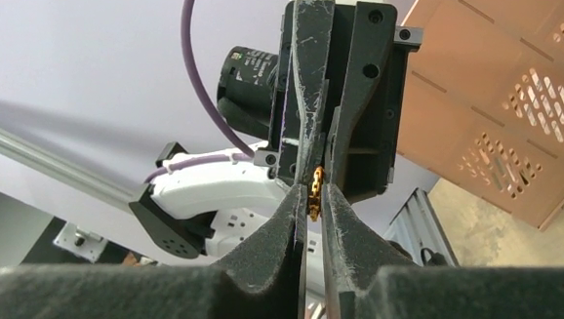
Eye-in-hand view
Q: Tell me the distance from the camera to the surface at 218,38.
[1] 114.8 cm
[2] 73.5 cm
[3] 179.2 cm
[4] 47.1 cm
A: [2] 73.5 cm
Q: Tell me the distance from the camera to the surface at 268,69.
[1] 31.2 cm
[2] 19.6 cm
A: [1] 31.2 cm
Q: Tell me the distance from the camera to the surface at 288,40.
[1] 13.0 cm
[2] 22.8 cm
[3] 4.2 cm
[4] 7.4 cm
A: [2] 22.8 cm
